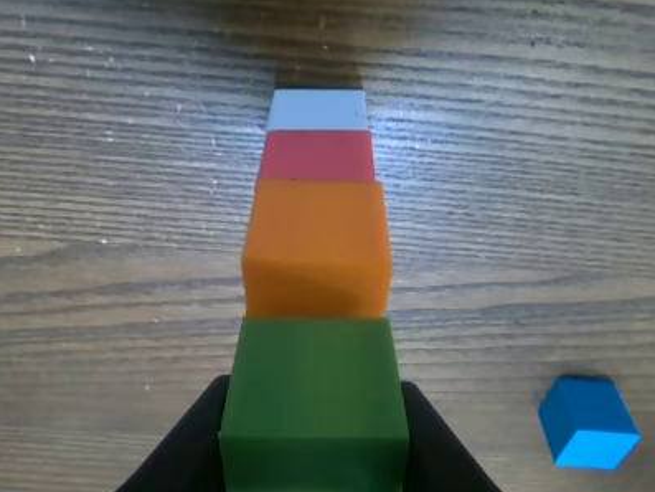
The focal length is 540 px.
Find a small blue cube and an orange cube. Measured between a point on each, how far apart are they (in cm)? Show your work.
Small blue cube: pixel (588, 421), depth ≈ 21.4 cm
Orange cube: pixel (315, 246), depth ≈ 9.8 cm
Gap across the image ≈ 13.0 cm
Depth gap = 21.4 - 9.8 = 11.6 cm
Total distance = √(gap across the image² + depth gap²) = √(13.0² + 11.6²) = 17.4 cm
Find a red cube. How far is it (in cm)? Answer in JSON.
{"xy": [319, 156], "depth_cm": 12.1}
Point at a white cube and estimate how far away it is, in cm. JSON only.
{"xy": [317, 109], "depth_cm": 14.1}
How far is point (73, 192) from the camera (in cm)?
17.8
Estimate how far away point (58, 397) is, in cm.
24.9
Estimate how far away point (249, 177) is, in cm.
17.2
